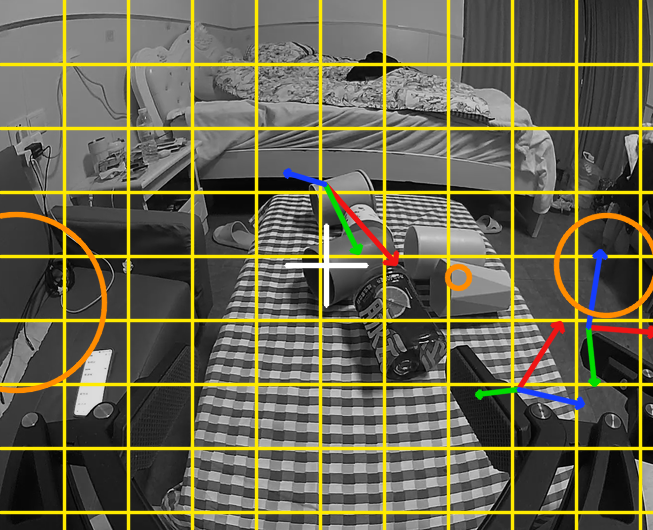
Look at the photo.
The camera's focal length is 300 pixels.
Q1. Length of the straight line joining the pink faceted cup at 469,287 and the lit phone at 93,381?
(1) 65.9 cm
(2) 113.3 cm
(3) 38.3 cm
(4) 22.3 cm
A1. (1) 65.9 cm

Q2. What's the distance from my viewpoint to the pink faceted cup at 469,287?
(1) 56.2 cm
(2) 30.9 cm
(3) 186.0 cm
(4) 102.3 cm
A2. (2) 30.9 cm

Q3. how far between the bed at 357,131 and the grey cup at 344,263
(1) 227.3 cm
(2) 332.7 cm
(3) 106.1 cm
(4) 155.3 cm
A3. (3) 106.1 cm

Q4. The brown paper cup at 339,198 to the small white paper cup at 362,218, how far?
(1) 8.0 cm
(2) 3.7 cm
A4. (1) 8.0 cm

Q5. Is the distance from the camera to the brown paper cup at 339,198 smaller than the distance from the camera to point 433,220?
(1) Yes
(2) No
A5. (1) Yes

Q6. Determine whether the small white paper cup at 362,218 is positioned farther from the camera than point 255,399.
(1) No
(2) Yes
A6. (2) Yes

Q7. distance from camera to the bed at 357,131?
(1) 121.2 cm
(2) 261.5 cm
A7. (1) 121.2 cm

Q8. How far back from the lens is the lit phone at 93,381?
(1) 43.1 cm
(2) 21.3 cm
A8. (1) 43.1 cm

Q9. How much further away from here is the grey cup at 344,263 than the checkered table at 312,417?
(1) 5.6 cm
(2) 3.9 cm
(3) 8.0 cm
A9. (3) 8.0 cm

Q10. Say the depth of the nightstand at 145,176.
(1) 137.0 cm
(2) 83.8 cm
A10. (2) 83.8 cm

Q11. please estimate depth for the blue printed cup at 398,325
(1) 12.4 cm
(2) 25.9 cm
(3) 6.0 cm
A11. (2) 25.9 cm

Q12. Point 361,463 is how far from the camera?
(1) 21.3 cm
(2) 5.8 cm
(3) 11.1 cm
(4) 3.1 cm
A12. (1) 21.3 cm

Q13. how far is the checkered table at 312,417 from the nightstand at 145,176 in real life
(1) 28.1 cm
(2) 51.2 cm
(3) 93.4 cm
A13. (3) 93.4 cm

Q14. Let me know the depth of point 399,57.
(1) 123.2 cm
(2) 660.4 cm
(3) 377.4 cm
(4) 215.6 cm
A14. (4) 215.6 cm

